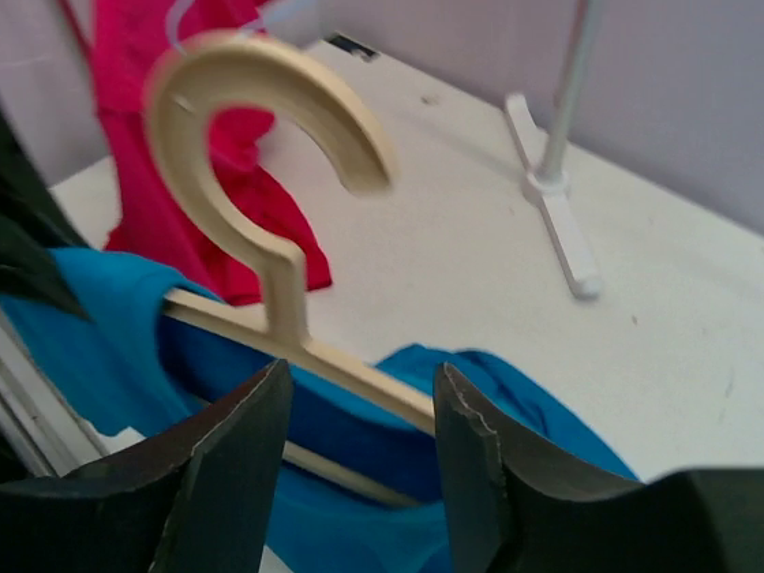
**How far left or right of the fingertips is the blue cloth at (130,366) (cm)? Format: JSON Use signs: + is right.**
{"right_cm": -11.4}

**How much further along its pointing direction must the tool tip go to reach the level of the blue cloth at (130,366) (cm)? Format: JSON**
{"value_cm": 5.7}

